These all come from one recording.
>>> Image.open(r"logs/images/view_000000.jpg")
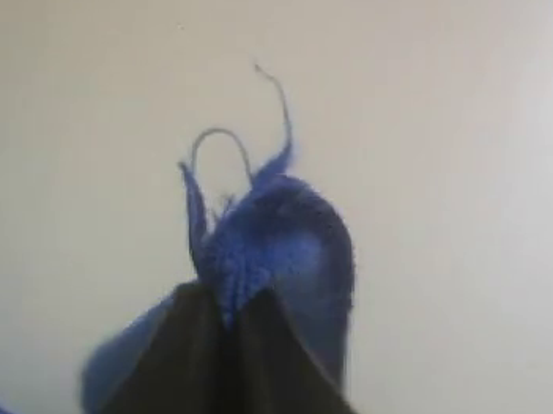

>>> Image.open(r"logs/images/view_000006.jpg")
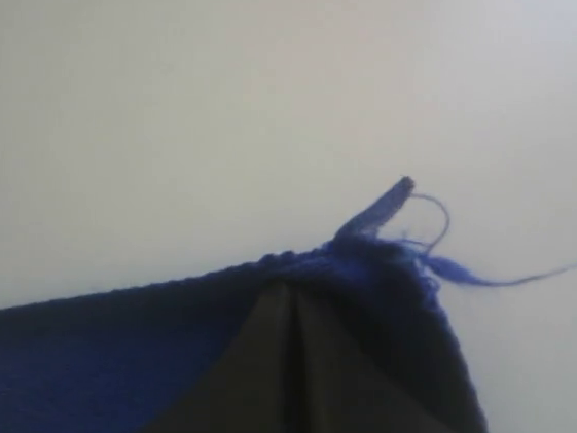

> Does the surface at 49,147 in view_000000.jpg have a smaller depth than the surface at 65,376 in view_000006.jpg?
no
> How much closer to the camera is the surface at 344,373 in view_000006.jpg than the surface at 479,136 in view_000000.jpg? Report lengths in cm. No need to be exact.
47 centimeters
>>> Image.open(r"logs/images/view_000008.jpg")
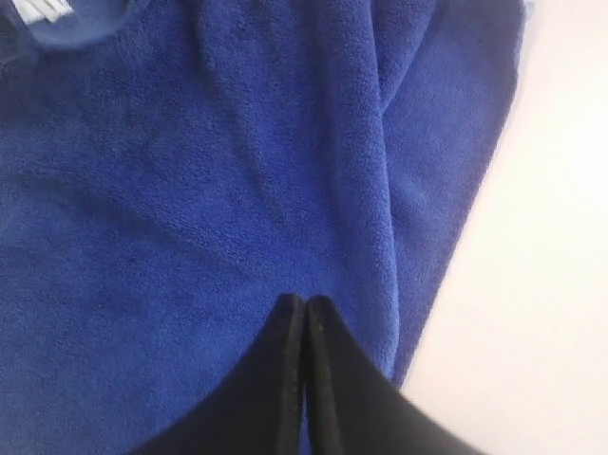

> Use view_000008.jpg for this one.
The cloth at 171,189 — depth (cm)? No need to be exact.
around 23 centimeters
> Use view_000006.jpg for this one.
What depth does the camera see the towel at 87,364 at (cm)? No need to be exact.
around 12 centimeters
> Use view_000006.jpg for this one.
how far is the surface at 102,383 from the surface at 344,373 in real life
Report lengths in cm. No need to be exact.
around 7 centimeters
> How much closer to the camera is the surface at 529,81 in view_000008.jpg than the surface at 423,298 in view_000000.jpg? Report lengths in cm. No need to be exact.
26 centimeters
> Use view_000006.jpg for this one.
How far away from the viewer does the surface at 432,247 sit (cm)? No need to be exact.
around 13 centimeters
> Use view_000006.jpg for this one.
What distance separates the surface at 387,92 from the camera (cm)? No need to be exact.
around 14 centimeters
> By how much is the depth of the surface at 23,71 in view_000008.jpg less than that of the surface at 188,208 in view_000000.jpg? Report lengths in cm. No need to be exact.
27 centimeters
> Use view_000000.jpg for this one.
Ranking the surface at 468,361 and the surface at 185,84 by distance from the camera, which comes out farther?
the surface at 185,84
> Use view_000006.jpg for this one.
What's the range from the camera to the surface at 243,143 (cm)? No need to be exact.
around 14 centimeters
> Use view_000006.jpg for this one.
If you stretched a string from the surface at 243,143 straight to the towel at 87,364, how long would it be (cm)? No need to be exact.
around 7 centimeters
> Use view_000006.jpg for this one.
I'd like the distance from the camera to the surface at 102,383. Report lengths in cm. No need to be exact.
around 12 centimeters
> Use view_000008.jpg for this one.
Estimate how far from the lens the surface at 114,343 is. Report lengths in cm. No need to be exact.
around 22 centimeters
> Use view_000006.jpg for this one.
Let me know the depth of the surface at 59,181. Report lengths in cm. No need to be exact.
around 14 centimeters
